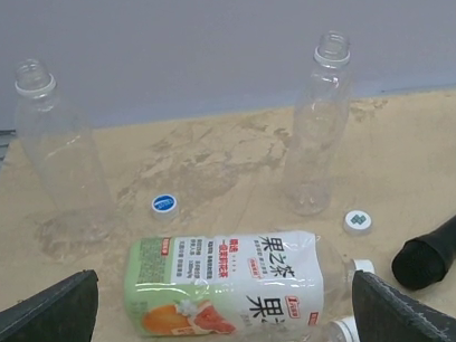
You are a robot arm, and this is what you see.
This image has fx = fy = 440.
Input: What distance separates the labelled bottle at (321, 115) from the white cap at (358, 221) (centimeters)? No need to be exact.
Output: 14
Input: Check whether the width of the labelled bottle at (321, 115) is under 2.5 cm.
Output: No.
Input: Compute the depth of the white cap at (358, 221) in camera coordinates. (Unit: centimeters) No need to be exact.
Output: 49
